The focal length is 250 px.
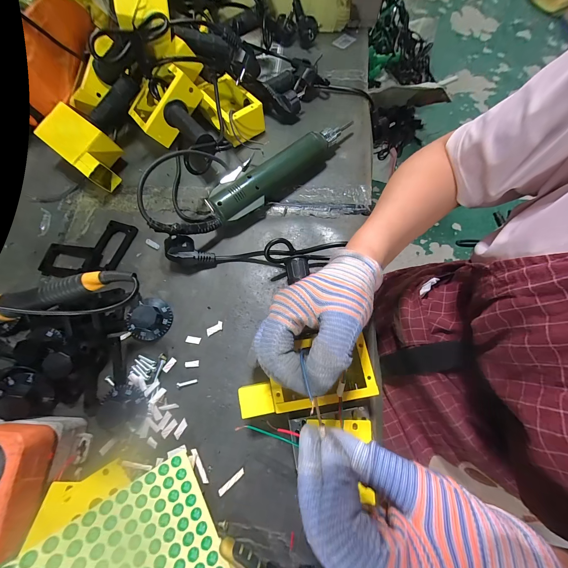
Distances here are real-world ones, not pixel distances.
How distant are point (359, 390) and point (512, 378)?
0.413 feet

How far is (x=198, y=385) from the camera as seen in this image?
27.7cm

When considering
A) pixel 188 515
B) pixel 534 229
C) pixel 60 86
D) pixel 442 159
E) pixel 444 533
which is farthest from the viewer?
pixel 60 86

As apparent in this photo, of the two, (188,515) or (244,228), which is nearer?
(188,515)

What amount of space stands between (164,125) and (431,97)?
1252mm

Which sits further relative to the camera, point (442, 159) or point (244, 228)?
point (244, 228)

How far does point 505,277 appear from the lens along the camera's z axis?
206 millimetres

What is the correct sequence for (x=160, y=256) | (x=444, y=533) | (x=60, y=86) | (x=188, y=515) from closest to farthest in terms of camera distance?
(x=444, y=533), (x=188, y=515), (x=160, y=256), (x=60, y=86)

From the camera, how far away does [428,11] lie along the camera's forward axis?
184.5cm

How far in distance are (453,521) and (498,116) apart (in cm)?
30.6

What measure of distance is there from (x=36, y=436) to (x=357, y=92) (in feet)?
1.983

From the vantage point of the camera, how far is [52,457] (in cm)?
23.5

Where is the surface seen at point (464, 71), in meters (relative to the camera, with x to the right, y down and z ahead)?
(1.139, -1.341, 1.582)

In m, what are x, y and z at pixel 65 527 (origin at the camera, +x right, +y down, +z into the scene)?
(-0.176, 0.197, 0.202)

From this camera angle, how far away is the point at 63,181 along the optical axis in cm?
39.0

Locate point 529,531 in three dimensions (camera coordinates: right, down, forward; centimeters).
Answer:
(13.9, 14.0, 14.2)

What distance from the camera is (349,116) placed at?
412 millimetres

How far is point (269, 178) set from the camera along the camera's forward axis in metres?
0.333

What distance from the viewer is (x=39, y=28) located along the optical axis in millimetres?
356

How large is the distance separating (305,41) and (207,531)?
73.6 centimetres

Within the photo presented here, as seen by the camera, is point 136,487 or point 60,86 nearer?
point 136,487

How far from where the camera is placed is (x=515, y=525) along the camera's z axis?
14.4 cm

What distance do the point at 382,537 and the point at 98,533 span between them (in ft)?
0.773
